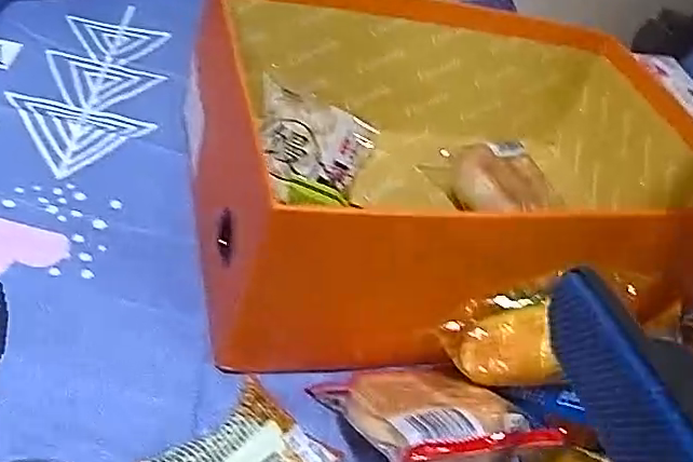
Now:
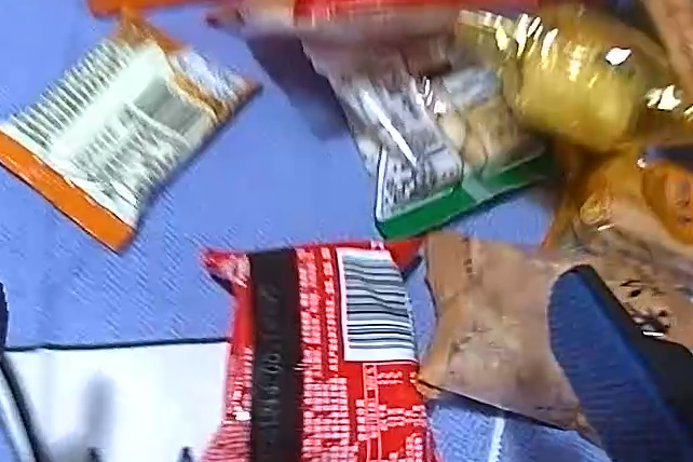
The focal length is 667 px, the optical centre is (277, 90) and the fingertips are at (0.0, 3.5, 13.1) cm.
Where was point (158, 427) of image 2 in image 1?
out of view
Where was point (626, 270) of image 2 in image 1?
out of view
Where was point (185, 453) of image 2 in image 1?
out of view
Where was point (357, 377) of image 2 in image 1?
out of view
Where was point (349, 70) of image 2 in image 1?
out of view
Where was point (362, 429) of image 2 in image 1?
out of view
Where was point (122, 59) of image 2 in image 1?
[249, 431]
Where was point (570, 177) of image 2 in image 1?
out of view
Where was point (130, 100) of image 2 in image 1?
out of view
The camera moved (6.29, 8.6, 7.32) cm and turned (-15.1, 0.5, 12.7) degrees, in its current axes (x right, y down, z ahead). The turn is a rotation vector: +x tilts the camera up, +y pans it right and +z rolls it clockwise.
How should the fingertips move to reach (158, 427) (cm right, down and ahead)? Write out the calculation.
In image 1: out of view, so can't triangulate
Depth ≈ 15.6 cm
Right of the camera ≈ -3.1 cm
Down from the camera ≈ 8.8 cm
From the fingertips = (right, down, depth) - fingertips = (-3.1, 8.8, 15.6) - (0.0, 3.5, 13.1) = (-3.1, 5.3, 2.5) cm
Between the fingers? no
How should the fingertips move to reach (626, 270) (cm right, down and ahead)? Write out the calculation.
In image 1: out of view, so can't triangulate
Depth ≈ 16.9 cm
Right of the camera ≈ 10.1 cm
Down from the camera ≈ 5.2 cm
From the fingertips = (right, down, depth) - fingertips = (10.1, 5.2, 16.9) - (0.0, 3.5, 13.1) = (10.1, 1.7, 3.8) cm
Between the fingers? no
